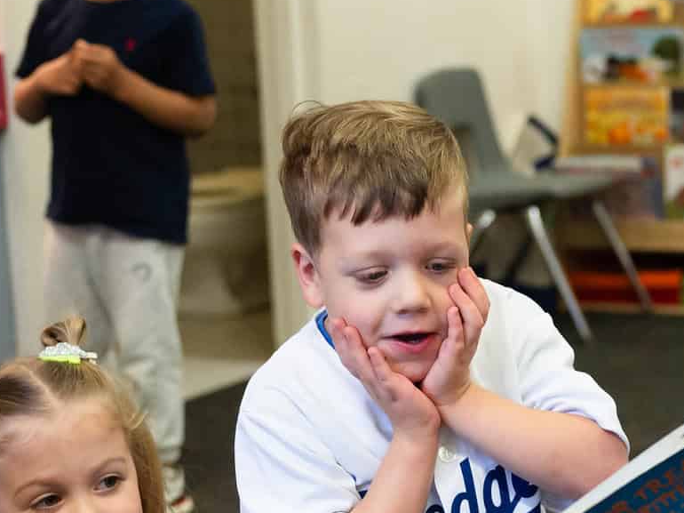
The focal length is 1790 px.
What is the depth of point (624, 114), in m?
5.16
